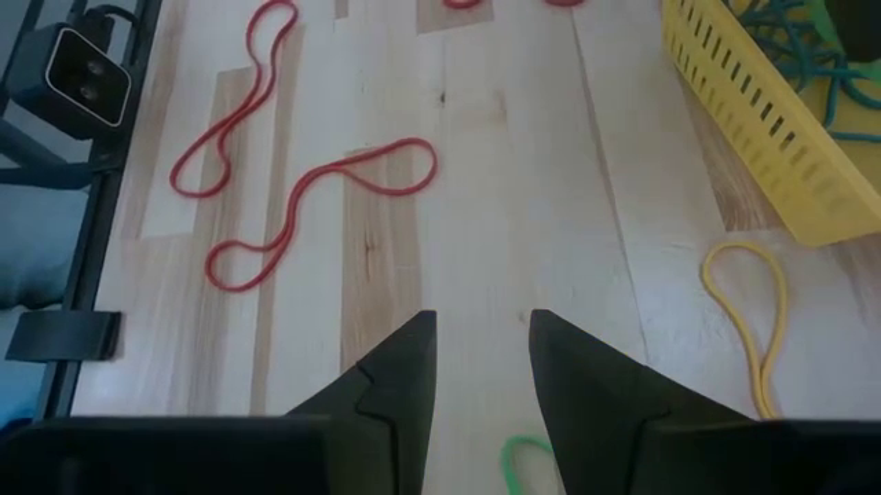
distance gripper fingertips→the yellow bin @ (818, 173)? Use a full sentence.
The distance separating the yellow bin from the fingertips is 0.132 metres.
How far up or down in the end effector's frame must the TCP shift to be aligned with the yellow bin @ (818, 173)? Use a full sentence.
The gripper's vertical error to the yellow bin @ (818, 173), expressed in its own frame, is 0.027 metres up.
